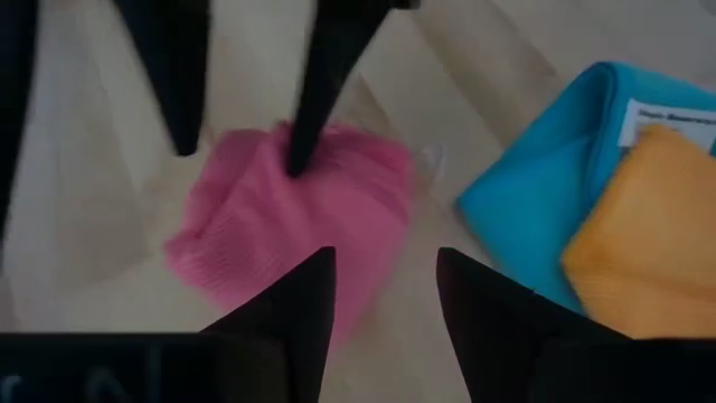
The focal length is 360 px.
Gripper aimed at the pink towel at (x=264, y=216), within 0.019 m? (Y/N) N
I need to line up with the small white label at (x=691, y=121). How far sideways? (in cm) right: 13
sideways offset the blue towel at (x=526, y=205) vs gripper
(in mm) right: 61
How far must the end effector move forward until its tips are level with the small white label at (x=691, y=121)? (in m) 0.06
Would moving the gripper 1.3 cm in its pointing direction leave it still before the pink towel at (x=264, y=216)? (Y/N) Y
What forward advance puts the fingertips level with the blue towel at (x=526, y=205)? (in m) 0.05
